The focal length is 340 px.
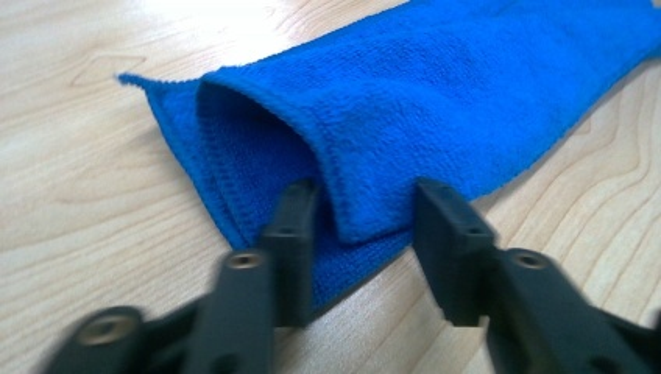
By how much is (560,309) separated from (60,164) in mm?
148

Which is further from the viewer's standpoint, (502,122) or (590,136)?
(590,136)

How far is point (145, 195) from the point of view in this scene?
11.4 cm

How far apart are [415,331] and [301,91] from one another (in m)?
0.080

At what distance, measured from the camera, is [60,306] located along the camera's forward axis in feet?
0.305

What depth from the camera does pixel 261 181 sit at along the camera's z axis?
0.098m

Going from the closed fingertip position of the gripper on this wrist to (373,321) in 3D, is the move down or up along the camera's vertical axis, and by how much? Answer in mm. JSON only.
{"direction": "down", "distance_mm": 34}

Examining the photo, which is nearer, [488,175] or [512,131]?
[488,175]

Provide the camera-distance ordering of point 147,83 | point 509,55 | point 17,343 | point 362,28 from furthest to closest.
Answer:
point 362,28, point 509,55, point 147,83, point 17,343

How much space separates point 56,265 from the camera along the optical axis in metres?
0.098

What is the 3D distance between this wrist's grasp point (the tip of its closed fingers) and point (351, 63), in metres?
0.050

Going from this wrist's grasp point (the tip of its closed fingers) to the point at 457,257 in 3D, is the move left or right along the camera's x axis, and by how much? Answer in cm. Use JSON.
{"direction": "right", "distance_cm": 1.7}

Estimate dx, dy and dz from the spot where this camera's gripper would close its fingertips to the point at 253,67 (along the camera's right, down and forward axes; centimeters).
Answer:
(-3.7, -4.8, 0.6)

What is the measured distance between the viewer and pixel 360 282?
9.7cm

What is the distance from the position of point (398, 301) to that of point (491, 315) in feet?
0.126

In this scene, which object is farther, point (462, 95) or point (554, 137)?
point (554, 137)

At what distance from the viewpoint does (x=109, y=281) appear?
98mm

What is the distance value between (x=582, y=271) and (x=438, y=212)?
79 millimetres

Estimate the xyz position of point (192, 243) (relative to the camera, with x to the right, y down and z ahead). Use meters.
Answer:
(-0.043, 0.018, 0.107)

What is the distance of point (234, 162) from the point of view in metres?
0.098

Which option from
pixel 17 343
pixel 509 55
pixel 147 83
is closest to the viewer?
pixel 17 343

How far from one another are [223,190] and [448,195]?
6.1cm

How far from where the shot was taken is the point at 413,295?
10.7 cm

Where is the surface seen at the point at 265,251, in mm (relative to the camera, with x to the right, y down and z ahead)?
(-13, 14, 71)

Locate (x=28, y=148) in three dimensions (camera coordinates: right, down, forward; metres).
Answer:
(-0.106, -0.013, 0.118)

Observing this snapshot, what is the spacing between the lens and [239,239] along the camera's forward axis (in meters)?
0.091

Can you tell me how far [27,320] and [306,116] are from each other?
9.3 centimetres
